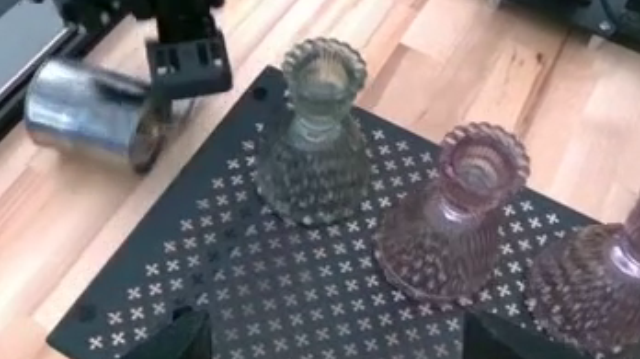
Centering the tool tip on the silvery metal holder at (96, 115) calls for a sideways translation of 150 millimetres to the left.
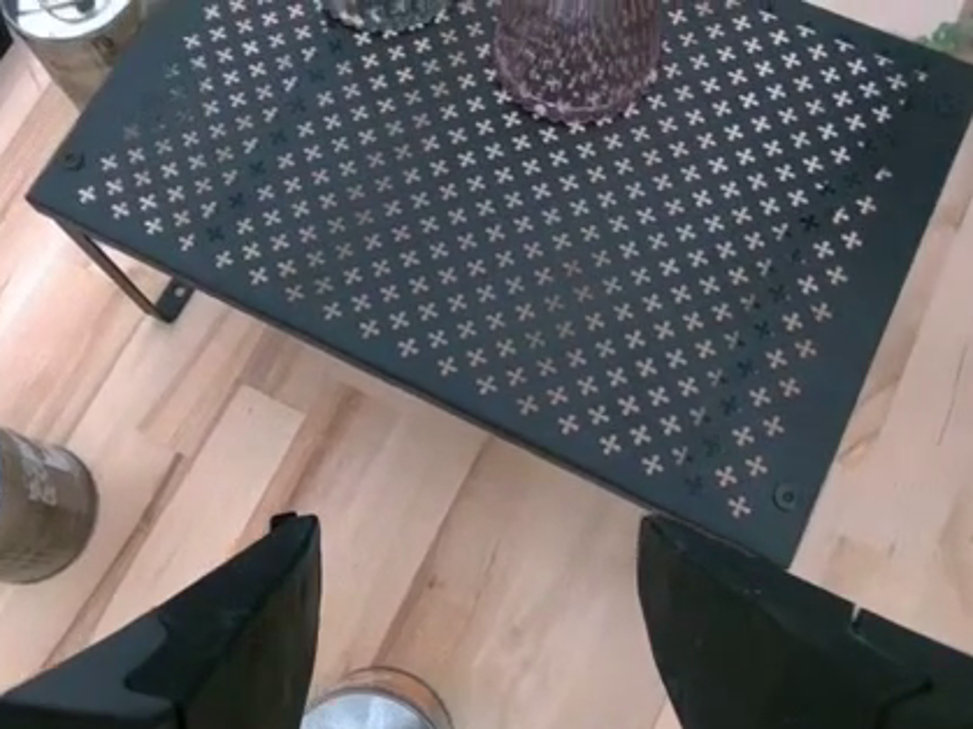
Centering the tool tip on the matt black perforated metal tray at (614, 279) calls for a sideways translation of 63 millimetres to the right.
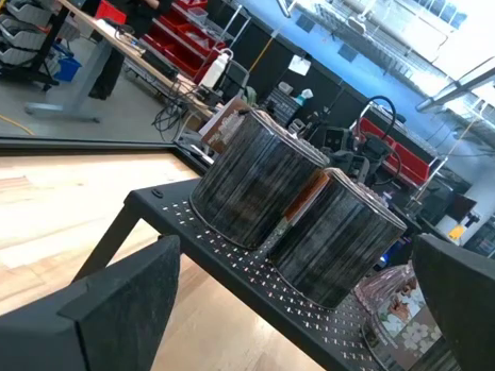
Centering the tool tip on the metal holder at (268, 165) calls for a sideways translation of 12 millimetres to the left.
